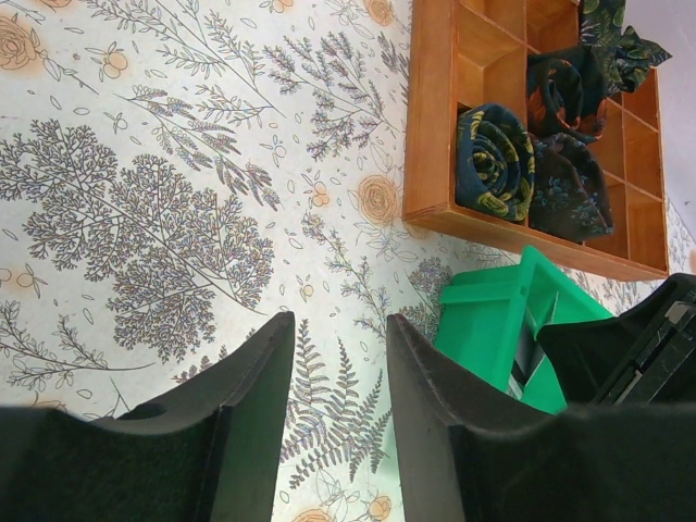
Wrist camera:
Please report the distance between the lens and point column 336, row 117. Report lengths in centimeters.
34.1
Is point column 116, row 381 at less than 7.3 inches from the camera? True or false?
False.
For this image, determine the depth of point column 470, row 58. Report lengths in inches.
16.7
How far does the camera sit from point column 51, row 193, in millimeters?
235
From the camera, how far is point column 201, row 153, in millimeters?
282
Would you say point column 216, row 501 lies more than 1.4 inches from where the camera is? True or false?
True.
